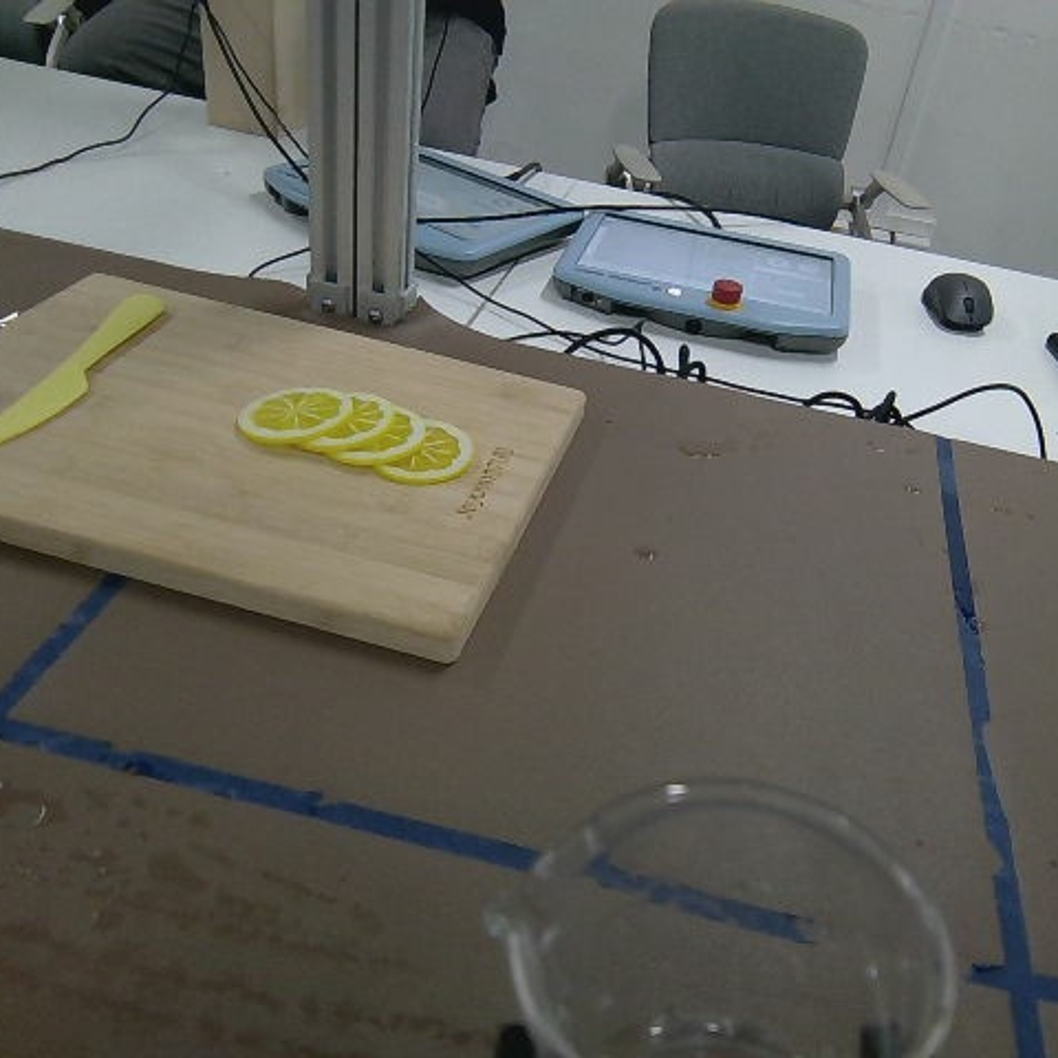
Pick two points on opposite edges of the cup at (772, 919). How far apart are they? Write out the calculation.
True size ≈ 16.6 cm
Endpoints: (488, 919), (940, 919)
Size in the image = 940 − 488 = 452 px
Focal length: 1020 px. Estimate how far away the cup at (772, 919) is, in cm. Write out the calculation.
Distance from the camera = focal length × true size / size in the image = 1020 × 16.6 / 452 = 37.5 cm
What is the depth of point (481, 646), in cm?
46.0
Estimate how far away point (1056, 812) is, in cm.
43.3
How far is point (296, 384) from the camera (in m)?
0.581
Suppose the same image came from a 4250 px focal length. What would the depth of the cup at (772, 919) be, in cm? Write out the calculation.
Distance from the camera = focal length × true size / size in the image = 4250 × 16.6 / 452 = 156.1 cm
